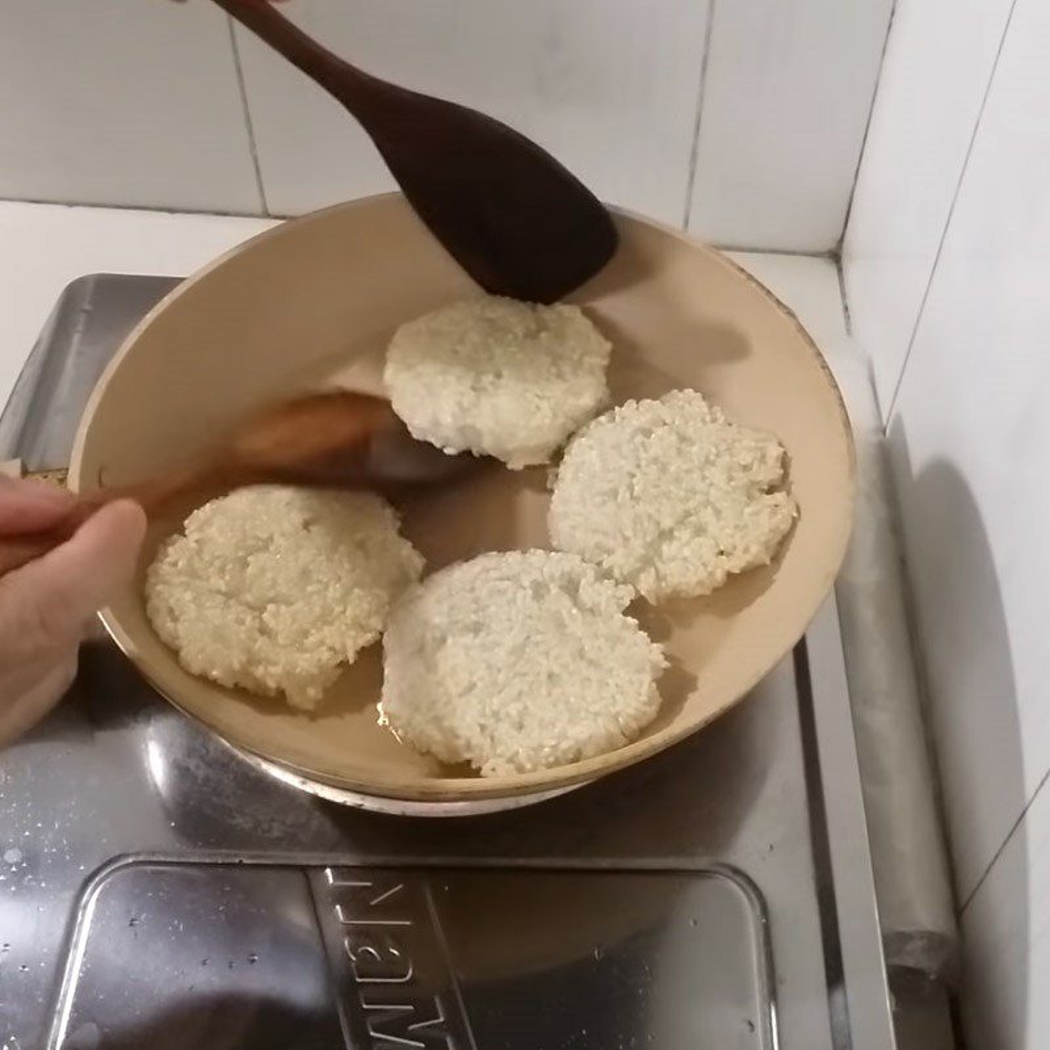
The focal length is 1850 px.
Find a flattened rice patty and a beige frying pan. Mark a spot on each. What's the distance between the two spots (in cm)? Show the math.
Flattened rice patty: at (519, 663), depth: about 62.8 cm
Beige frying pan: at (343, 336), depth: about 73.5 cm
Difference across the image: about 14.0 cm
Depth difference = 73.5 - 62.8 = 10.7 cm
Straight-line distance = sqrt(difference across the image^2 + depth difference^2) = sqrt(14.0^2 + 10.7^2) = 17.6 cm
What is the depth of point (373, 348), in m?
0.739
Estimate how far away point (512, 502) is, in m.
0.711
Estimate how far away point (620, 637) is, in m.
0.635
